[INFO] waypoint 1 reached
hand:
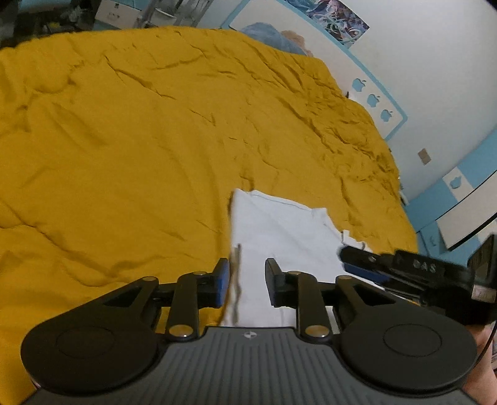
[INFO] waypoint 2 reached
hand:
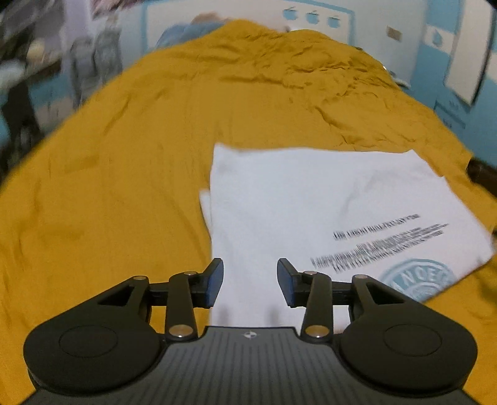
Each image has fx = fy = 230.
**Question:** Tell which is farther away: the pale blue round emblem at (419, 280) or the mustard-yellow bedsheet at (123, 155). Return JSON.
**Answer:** {"value": "mustard-yellow bedsheet"}

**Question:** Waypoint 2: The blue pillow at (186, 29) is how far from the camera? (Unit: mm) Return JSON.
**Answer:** {"value_mm": 961}

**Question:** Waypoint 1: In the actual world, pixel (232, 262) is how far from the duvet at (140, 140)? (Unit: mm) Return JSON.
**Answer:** {"value_mm": 196}

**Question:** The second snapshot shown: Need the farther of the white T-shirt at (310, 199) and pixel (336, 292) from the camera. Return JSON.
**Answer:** {"value": "white T-shirt at (310, 199)"}

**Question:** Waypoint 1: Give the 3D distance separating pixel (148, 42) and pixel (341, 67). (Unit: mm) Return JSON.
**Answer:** {"value_mm": 1465}

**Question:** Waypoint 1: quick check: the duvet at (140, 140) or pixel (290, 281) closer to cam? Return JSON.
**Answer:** {"value": "pixel (290, 281)"}

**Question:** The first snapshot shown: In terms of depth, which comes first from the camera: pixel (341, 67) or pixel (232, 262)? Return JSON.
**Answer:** {"value": "pixel (232, 262)"}

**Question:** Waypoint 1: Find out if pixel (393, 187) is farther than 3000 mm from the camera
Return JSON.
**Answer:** {"value": false}

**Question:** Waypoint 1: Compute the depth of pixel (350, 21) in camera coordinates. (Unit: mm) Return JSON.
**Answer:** {"value_mm": 1148}

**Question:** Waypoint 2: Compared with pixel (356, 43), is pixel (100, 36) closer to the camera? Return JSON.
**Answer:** {"value": true}

